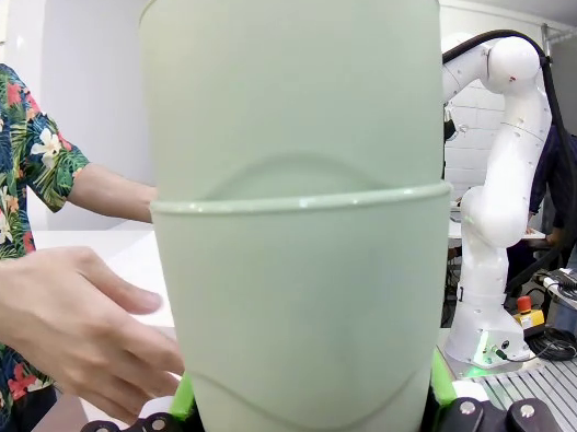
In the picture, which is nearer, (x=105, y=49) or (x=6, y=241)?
(x=6, y=241)

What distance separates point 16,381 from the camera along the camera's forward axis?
0.48m

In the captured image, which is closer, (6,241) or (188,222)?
(188,222)

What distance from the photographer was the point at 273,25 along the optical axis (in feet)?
0.20

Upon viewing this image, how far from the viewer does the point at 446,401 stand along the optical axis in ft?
0.30

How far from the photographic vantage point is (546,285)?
1029mm

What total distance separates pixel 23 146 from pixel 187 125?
638 millimetres

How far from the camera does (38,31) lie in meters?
1.58

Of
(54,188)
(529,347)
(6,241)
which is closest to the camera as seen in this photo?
(6,241)

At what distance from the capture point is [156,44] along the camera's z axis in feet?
0.24

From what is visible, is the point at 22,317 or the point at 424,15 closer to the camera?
the point at 424,15

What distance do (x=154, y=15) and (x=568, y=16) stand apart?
14.748 ft

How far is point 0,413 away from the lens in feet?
1.41

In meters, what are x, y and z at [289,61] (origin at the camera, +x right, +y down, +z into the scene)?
(0.000, -0.026, 0.064)

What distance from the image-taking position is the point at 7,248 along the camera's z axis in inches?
19.10

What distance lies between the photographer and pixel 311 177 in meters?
0.07

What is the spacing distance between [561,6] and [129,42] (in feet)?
12.57

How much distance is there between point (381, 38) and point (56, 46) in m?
2.27

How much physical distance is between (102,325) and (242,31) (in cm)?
19.8

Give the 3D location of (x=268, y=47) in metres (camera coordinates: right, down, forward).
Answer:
(-0.003, -0.029, 0.064)

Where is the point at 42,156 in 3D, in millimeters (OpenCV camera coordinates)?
(-411, -104, 573)

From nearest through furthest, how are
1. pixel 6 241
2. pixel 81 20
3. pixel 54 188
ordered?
pixel 6 241
pixel 54 188
pixel 81 20

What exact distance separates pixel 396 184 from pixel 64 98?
2.28 metres
